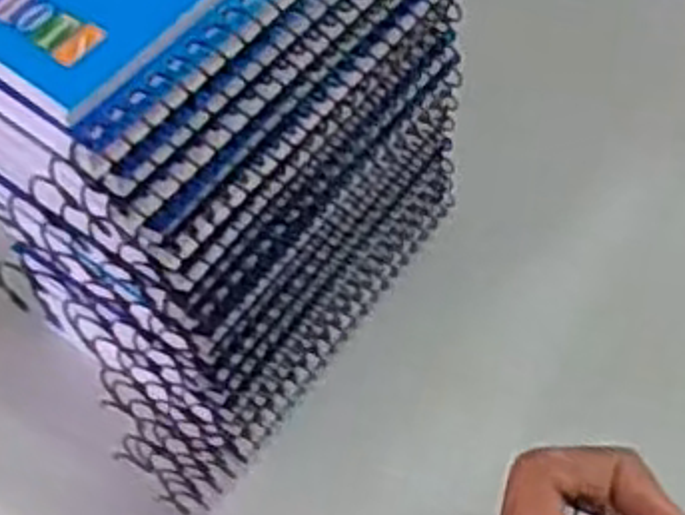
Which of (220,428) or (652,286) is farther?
(652,286)

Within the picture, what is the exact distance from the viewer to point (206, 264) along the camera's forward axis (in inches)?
12.89

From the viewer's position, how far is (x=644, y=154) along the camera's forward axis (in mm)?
457

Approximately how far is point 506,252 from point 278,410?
0.100 meters

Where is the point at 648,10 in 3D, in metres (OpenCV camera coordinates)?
(0.116, -0.094, 0.473)

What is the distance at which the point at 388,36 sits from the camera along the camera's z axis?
0.348 m

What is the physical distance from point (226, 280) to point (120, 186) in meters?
0.065

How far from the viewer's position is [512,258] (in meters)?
0.441

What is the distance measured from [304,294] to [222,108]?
102 millimetres

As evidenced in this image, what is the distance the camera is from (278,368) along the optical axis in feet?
1.309

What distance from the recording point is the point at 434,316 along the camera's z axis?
0.434 metres

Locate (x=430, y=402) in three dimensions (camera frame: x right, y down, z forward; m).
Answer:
(0.029, 0.049, 0.421)

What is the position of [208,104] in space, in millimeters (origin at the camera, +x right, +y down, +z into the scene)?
(-32, -37, 295)

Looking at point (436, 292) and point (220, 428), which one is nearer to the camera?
point (220, 428)

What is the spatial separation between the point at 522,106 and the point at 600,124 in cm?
2.9

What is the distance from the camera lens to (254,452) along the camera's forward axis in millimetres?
407

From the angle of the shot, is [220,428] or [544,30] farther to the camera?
[544,30]

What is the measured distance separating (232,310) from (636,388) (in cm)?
15.1

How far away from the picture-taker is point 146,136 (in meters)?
0.282

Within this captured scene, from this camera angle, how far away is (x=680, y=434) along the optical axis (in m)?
0.418
